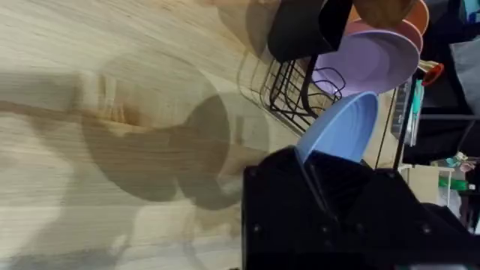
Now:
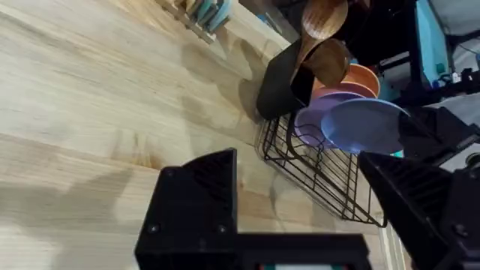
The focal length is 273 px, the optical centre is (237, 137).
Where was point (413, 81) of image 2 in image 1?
[449, 12]
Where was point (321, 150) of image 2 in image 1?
[336, 97]
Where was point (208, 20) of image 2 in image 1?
out of view
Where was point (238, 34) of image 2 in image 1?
out of view
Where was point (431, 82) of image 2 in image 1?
[468, 14]
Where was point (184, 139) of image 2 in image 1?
[171, 85]
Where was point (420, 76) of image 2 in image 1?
[459, 4]
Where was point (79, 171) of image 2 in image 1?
[23, 130]
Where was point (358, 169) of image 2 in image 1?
hidden
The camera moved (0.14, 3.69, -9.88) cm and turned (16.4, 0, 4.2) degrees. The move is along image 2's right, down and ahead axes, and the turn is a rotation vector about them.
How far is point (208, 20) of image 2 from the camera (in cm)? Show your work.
Same point in image 1: out of view, so can't triangulate
Depth: about 48.9 cm
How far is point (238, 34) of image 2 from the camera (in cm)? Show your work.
Same point in image 1: out of view, so can't triangulate
Depth: about 60.1 cm
